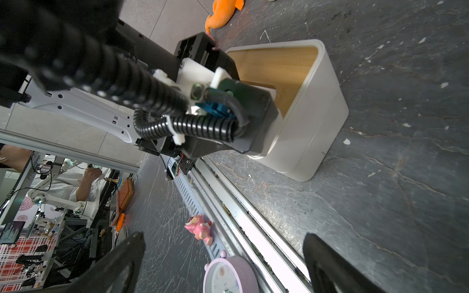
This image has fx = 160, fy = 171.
**fingertips—the pink figurine distance (inches)?**
About 9.7 in.

**gripper cam: up or down to line up with the pink clock?**
Down.

**Please estimate how far the pink clock lies ahead of the gripper tips along its pointing axis. Measure in inches.**
About 2.9 in.

**Lateral offset, tool tip to the pink clock (inches)?**
0.2 in right.

